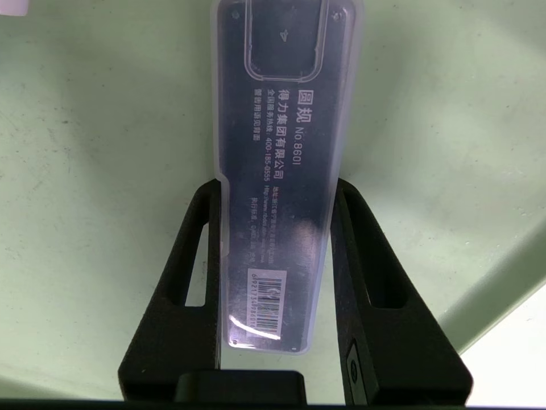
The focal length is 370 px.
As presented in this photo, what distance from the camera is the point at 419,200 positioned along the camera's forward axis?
5.13 inches

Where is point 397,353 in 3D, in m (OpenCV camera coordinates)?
(0.029, 0.035, 0.088)

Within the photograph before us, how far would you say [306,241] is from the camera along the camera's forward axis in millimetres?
144

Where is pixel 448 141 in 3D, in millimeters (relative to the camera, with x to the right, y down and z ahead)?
(54, -20, 120)

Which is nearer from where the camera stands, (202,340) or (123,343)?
(202,340)

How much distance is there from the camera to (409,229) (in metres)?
0.14

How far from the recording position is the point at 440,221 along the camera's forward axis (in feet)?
0.45

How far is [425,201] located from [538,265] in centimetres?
4.9

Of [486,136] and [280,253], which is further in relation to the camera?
[280,253]

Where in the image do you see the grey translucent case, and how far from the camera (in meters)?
[279, 170], 0.129 meters

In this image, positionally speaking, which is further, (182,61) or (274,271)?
(274,271)

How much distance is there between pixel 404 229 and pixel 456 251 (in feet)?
0.08

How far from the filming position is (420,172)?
4.90 inches

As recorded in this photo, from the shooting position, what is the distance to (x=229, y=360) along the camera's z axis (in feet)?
0.67

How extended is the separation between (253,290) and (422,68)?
102 millimetres

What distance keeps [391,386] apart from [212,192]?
0.266 ft

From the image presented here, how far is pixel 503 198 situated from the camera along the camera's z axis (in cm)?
13.2

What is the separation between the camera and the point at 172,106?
0.352ft
